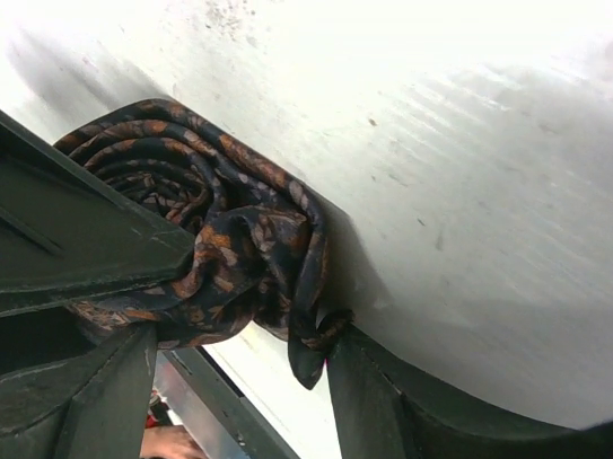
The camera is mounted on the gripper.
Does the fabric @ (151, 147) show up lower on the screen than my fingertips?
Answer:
No.
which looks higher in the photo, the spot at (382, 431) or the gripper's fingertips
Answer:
The gripper's fingertips.
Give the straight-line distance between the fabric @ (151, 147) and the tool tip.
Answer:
6.2 cm.
